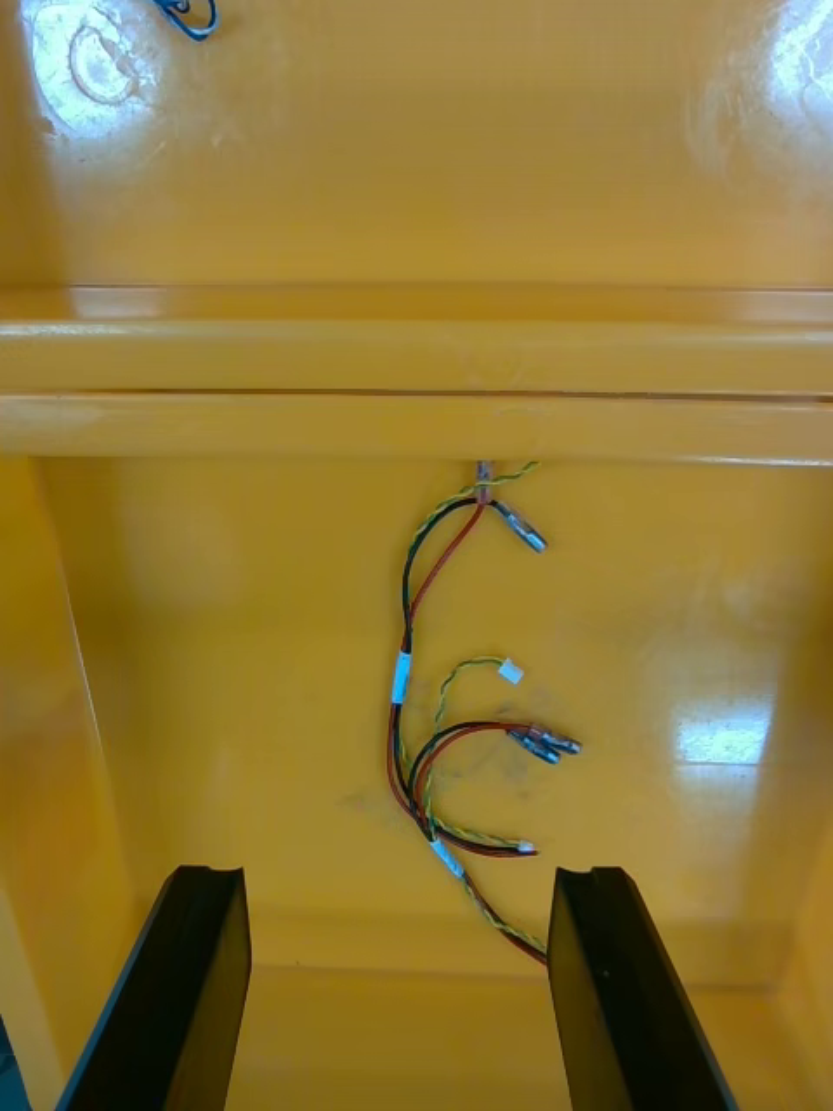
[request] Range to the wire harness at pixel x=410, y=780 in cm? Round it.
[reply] Along the camera's viewing axis, the wire harness at pixel x=410, y=780 is 27 centimeters out.
